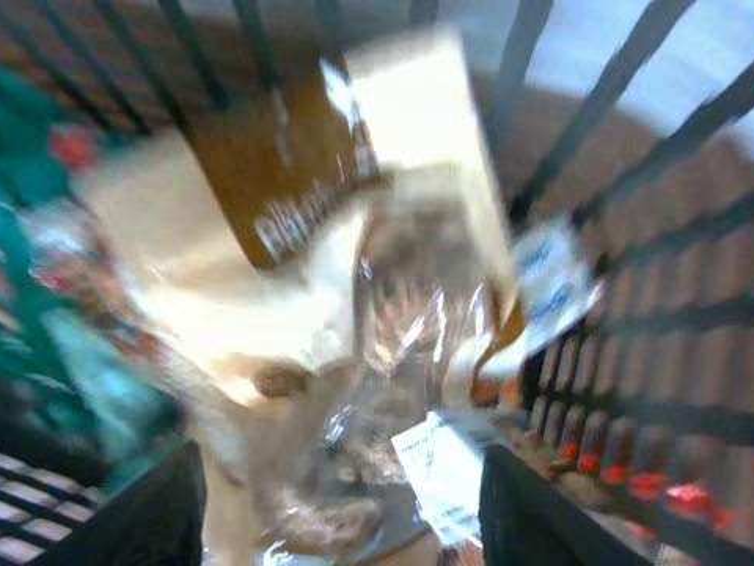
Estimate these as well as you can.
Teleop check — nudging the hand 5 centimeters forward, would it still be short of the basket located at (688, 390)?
Yes.
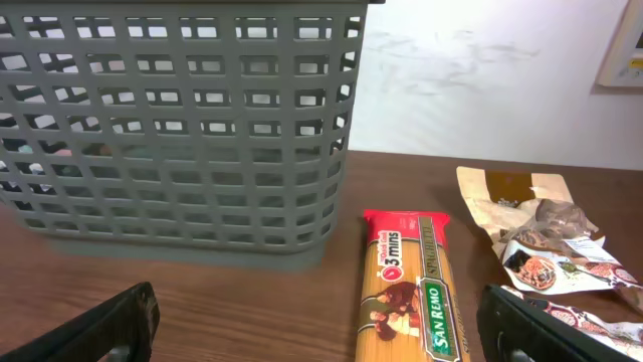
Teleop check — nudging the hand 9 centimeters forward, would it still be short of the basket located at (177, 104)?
Yes.
